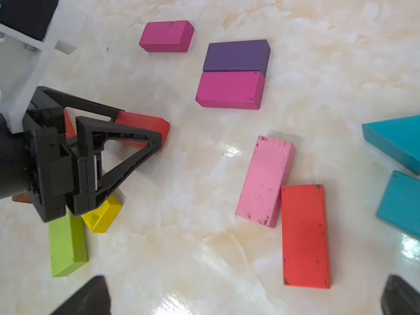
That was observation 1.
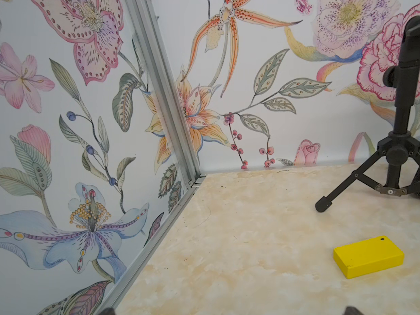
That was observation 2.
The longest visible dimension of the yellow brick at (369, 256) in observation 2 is 2.6 inches.
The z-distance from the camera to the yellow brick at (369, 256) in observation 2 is 9.5 inches.
